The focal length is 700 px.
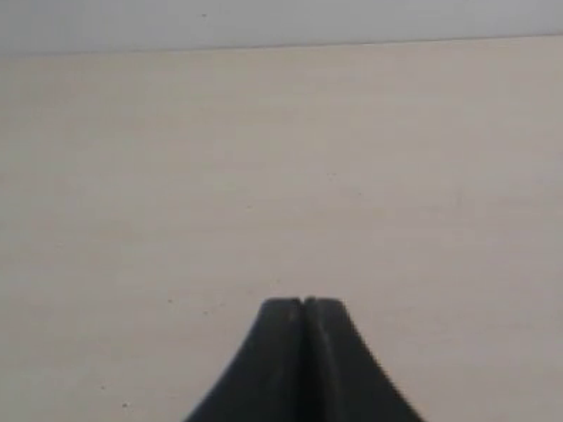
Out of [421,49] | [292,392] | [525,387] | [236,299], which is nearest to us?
[292,392]

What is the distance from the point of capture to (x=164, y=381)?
34.7cm

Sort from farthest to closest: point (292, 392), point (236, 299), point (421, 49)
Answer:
point (421, 49), point (236, 299), point (292, 392)

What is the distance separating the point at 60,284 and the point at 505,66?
0.414 metres

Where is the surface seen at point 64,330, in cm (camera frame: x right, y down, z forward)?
(-11.3, 6.2, 37.6)

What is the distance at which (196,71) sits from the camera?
0.620m

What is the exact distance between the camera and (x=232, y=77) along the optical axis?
610 mm

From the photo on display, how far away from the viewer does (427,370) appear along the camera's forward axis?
34.3 centimetres

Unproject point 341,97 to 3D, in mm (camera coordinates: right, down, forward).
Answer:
(50, -94, 571)

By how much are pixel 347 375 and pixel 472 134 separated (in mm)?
452

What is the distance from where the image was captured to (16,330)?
37.8 cm

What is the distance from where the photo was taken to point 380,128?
52.8cm

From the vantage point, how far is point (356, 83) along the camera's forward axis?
23.26 inches

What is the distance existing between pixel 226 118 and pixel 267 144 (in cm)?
5.3

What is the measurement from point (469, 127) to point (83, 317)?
0.310 meters

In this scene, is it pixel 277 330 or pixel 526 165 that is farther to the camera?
pixel 526 165

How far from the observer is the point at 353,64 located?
2.039 feet

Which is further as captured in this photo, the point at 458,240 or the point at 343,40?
the point at 343,40

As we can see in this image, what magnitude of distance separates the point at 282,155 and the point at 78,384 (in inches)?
8.70

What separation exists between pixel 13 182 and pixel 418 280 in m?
0.284

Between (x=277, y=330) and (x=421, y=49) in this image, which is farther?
(x=421, y=49)

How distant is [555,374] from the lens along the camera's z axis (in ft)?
1.106

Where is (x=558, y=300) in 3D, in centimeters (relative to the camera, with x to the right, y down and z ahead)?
(14.8, 4.8, 37.6)
